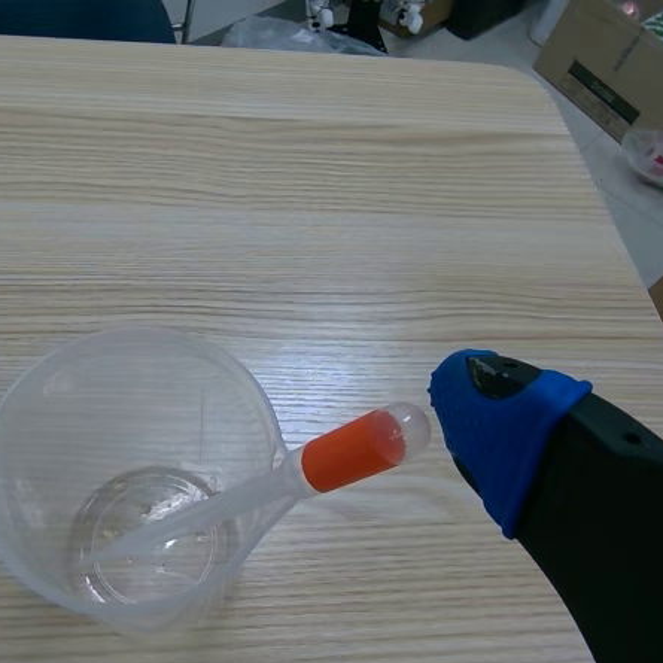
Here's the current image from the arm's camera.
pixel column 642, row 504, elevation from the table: 0.172 m.
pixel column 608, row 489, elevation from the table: 0.168 m.
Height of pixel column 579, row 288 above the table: 0.000 m.
